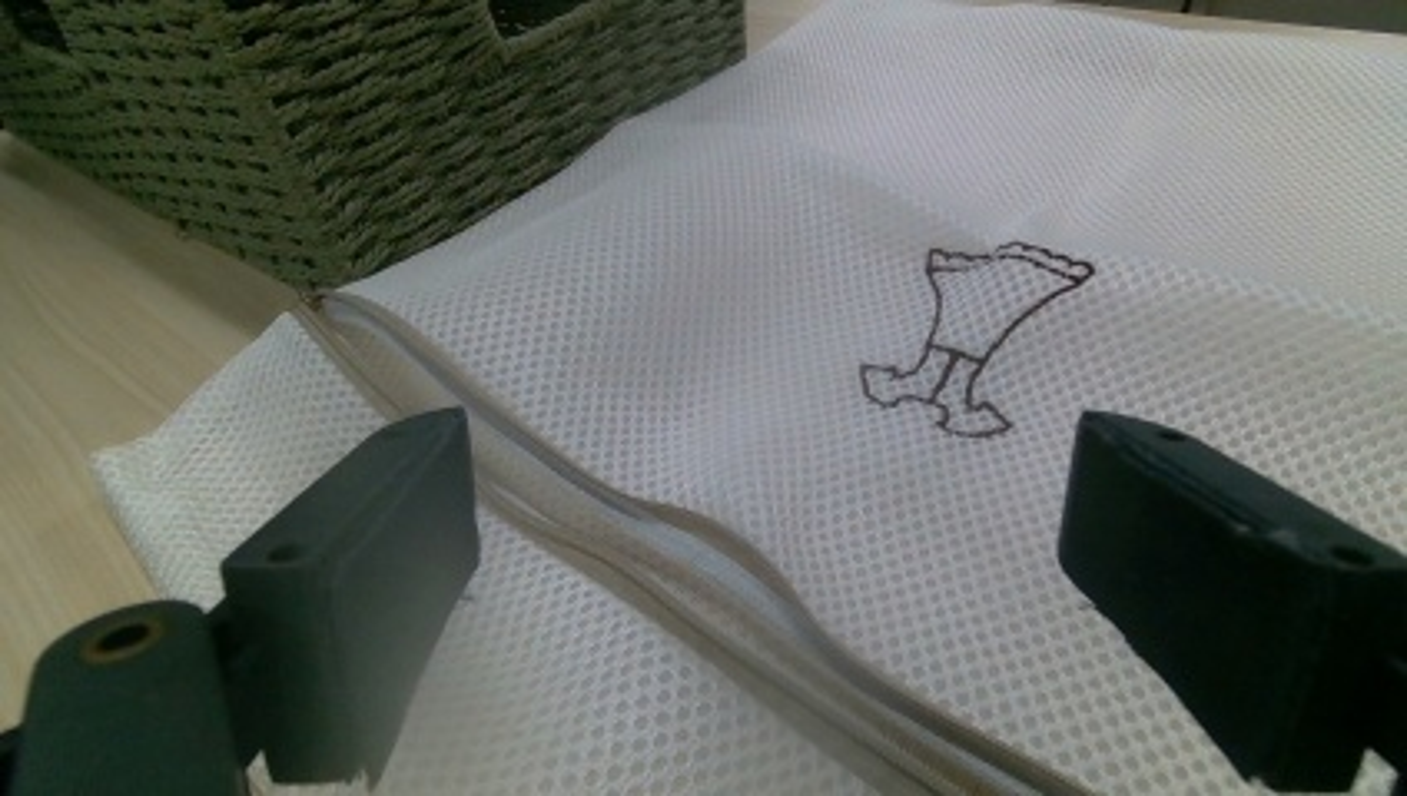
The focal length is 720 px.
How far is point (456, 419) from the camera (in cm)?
9.5
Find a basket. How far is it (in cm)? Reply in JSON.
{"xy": [323, 127], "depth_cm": 22.9}
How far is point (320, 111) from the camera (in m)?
0.226
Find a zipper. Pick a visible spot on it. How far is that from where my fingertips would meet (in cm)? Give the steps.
Where the fingertips would meet: pixel (759, 439), depth ≈ 11.2 cm
Zipper: pixel (675, 565), depth ≈ 17.1 cm
Ahead = object depth - fingertip depth = 17.1 - 11.2 = 5.9 cm
Right of the fingertips ≈ -1.5 cm
Down from the fingertips ≈ 3.3 cm
Straight-line distance = √(ahead² + right² + down²) = √(5.9² + (-1.5)² + 3.3²) = 6.9 cm
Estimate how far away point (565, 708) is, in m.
0.149
